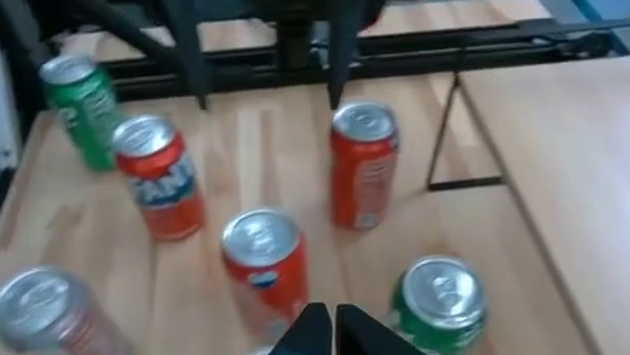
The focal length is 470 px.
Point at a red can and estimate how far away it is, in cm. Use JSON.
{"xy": [154, 164], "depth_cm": 40.4}
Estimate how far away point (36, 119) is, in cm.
63.0
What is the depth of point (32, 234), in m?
0.51
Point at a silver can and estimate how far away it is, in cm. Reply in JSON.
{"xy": [53, 325], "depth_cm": 31.0}
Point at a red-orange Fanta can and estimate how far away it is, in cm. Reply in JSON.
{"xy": [262, 243], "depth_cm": 33.4}
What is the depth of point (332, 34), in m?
0.23
